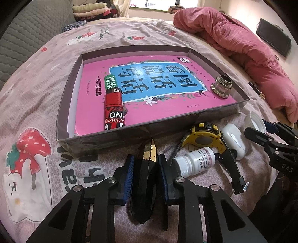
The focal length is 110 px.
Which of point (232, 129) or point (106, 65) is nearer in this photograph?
point (232, 129)

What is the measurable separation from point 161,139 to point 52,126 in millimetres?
152

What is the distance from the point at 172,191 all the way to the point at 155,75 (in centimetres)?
18.6

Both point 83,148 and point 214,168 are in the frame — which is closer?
point 83,148

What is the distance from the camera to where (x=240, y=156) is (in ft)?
0.41

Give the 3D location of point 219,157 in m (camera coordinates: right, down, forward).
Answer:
(0.093, 0.037, 0.125)

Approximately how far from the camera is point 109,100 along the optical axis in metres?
0.14

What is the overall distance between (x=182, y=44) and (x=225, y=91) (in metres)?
0.36

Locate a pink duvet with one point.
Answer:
[242, 44]

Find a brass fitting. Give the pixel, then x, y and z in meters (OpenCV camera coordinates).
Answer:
(222, 87), at (0.141, -0.075, 0.171)

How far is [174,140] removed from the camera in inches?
5.31

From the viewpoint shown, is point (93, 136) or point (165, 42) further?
point (165, 42)

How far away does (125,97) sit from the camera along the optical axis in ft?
0.52

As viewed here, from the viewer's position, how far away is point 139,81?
0.18 meters

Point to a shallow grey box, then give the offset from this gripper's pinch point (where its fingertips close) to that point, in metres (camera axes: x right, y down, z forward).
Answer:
[104,137], offset (-0.037, -0.027, -0.034)

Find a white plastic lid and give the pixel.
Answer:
(254, 121)

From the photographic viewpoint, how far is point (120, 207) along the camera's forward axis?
0.292 ft

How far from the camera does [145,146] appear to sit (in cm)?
11.6

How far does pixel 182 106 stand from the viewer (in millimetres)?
158

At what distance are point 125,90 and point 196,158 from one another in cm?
13.6

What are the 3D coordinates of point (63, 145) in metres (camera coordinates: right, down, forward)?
(-0.080, 0.016, 0.087)

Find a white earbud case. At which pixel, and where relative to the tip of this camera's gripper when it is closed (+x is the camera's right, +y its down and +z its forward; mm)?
[234, 140], offset (129, -17, 3)

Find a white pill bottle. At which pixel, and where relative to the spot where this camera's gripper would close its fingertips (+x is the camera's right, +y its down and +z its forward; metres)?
(194, 161), offset (0.048, 0.000, -0.022)
